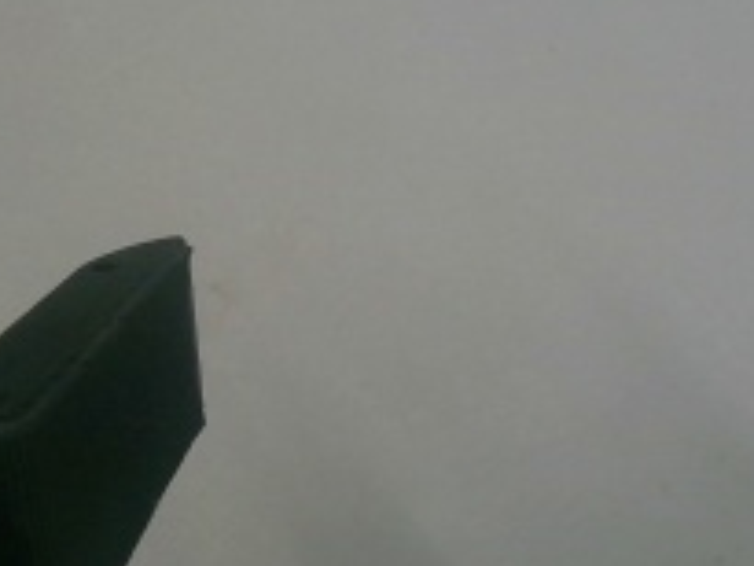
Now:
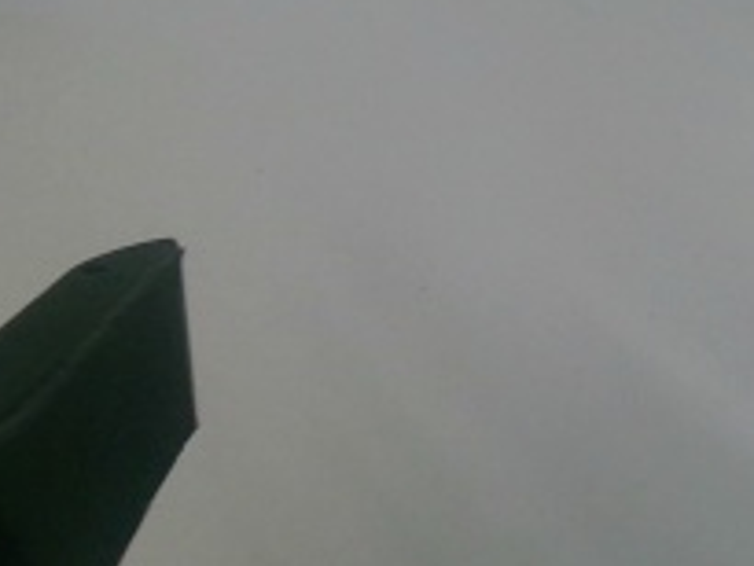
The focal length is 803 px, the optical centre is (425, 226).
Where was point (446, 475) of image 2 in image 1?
[604, 177]
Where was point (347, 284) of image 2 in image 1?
[482, 44]
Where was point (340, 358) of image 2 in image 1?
[484, 95]
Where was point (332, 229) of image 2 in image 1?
[460, 6]
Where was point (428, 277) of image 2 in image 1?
[559, 38]
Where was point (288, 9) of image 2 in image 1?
out of view
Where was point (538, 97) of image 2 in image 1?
out of view
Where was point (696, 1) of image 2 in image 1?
out of view
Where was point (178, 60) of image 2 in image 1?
out of view
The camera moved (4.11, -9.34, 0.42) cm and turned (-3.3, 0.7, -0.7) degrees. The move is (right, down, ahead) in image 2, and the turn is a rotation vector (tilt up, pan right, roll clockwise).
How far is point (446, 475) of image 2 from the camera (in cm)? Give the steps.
In image 1: (604, 177)
Lens distortion: small
With the camera's turn undone = (604, 177) rotated by (3.3, -0.7, 0.7) degrees = (595, 133)
Shift in y = 133 − 475 = -342 px
Pixels from centre = 133 − 226 = -93 px
Depth = (focal length × move down − pixels from centre × move ahead) ÷ shift = (803 × (-9.34) − (-93) × 0.42) ÷ (-342) = (-7500.02 − (-39.06)) ÷ (-342) = -7460.96 ÷ (-342) = 21.8 cm
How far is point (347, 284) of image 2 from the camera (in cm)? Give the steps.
In image 1: (482, 44)
Lens distortion: small
With the camera's turn undone = (482, 44) rotated by (3.3, -0.7, 0.7) degrees = (475, -4)
Shift in y = -4 − 284 = -288 px
Pixels from centre = -4 − 226 = -230 px
Depth = (focal length × move down − pixels from centre × move ahead) ÷ shift = (803 × (-9.34) − (-230) × 0.42) ÷ (-288) = (-7500.02 − (-96.6)) ÷ (-288) = -7403.42 ÷ (-288) = 25.7 cm
